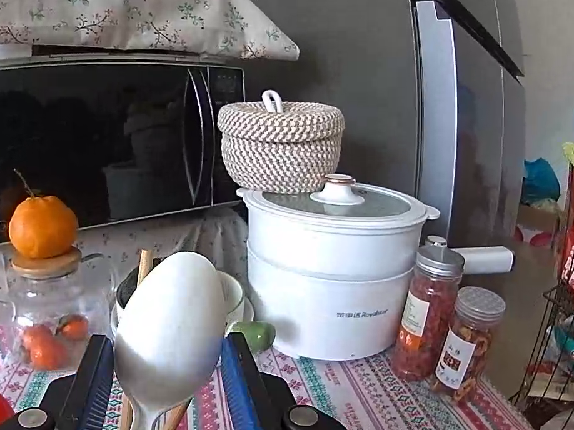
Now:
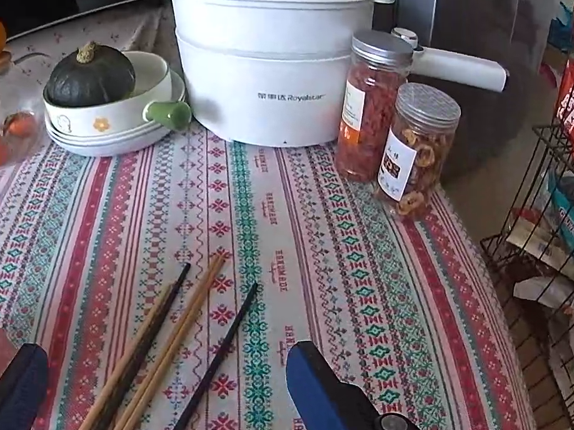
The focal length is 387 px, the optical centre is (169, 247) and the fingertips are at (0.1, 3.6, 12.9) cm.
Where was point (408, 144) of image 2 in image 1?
[467, 340]
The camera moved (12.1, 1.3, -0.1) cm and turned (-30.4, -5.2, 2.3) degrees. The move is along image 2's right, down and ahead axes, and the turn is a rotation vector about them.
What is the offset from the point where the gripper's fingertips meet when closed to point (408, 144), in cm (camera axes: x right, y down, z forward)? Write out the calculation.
In image 1: (467, 340)
Lens distortion: too large to triangulate
Estimated depth ≈ 26.2 cm
Right of the camera ≈ 19.4 cm
Down from the camera ≈ -8.3 cm
Offset = (right, down, depth) − fingertips = (19.4, -8.3, 26.2) − (0.1, 3.6, 12.9) = (19.3, -11.9, 13.3) cm
Between the fingers? no
